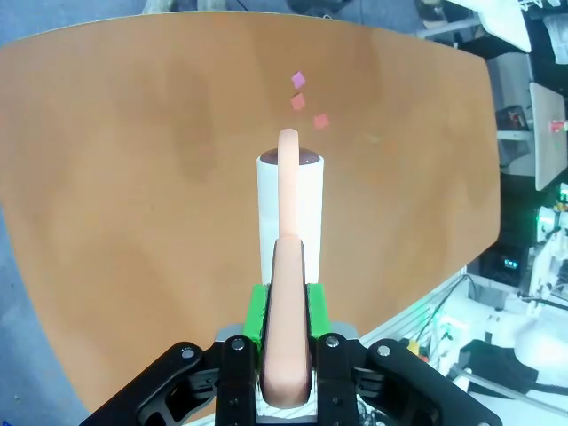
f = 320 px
Estimate the camera's range to the lint roller seen at 310,213. Give it in millimetres. A rough figure will do. Answer: ~192 millimeters.
How much more depth does the point at 474,209 have than the scraps seen at 303,98? Give it in millimetres. A rough figure will do. Answer: ~322 millimeters.
Which of the point at 500,328 and the point at 355,26 is at the greater distance from the camera? Answer: The point at 500,328.
Is the point at 502,207 more than 4000 millimeters from where the picture was taken? Yes or no? Answer: No.
How far off is the point at 462,222 from whoever took this picture? Give it in millimetres. A rough figure will do. Answer: ~750 millimeters.
What depth does the camera see the point at 238,55 at? Give it in millimetres. A rough figure will do. Answer: ~398 millimeters.
The point at 225,14 closer than 210 millimeters to the lens? Yes or no? Answer: No.
What distance separates the point at 225,14 from the point at 462,222? Give it in millimetres. A rough figure will do. Answer: ~723 millimeters.
